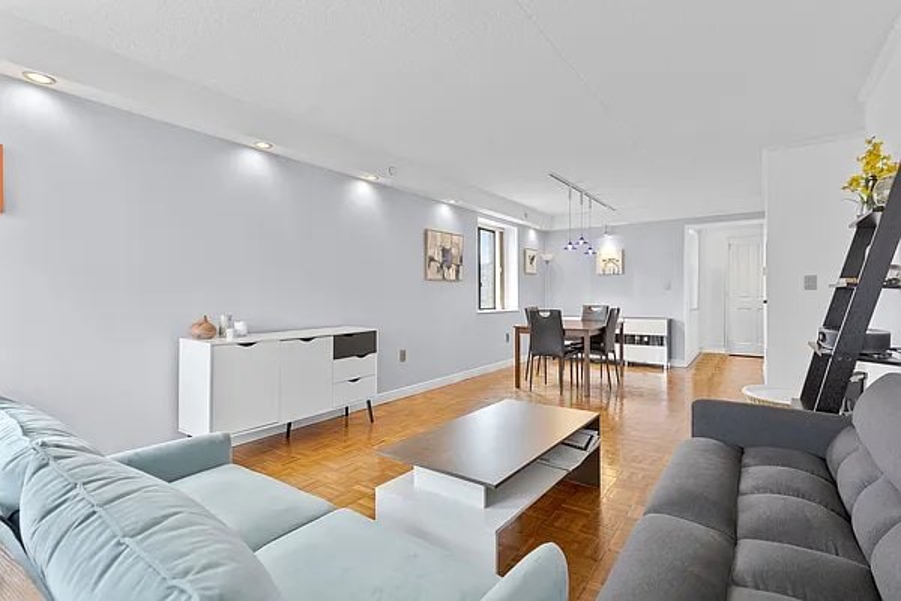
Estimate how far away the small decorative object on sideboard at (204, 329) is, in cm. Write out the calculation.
Opposite edges: (190, 328), (217, 328)
Physical span ≈ 17.3 cm
Apparent span = 217 - 190 = 27 px
Focal length ≈ 460 px
Distance = focal length * physical span / apparent span = 460 * 17.3 / 27 = 294.7 cm
